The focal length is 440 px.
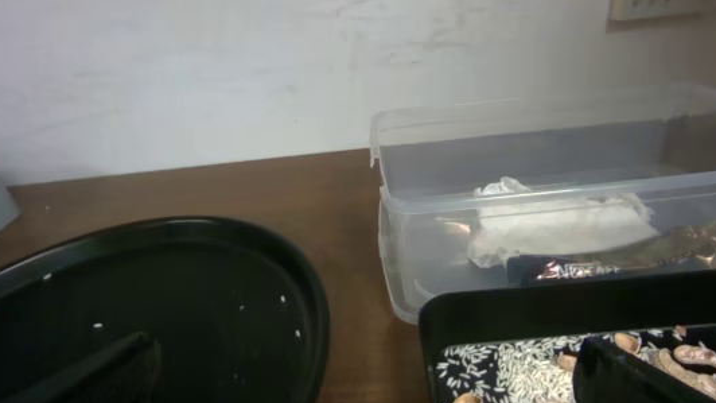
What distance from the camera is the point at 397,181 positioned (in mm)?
461

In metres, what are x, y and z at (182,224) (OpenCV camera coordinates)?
(-0.181, 0.024, 0.453)

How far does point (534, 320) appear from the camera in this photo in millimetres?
294

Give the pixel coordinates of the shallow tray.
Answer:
[517,313]

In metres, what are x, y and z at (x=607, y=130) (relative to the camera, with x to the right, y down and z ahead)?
(0.264, -0.075, 0.455)

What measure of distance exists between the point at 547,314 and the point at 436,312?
7.5 centimetres

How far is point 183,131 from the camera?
0.61m

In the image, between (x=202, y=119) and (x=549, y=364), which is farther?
(x=202, y=119)

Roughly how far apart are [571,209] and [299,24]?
0.40 meters

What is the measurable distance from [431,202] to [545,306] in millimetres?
108

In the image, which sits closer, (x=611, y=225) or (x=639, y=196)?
(x=639, y=196)

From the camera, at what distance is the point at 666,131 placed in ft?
1.48

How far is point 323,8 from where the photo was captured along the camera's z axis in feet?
1.73

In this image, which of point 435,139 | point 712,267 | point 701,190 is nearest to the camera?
point 701,190

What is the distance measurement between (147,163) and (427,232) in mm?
499

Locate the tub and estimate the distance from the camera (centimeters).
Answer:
[571,158], 47.5 centimeters

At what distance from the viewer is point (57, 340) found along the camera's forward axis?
0.35 metres

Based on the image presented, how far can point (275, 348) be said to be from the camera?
0.32m

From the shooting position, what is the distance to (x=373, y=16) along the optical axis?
530mm
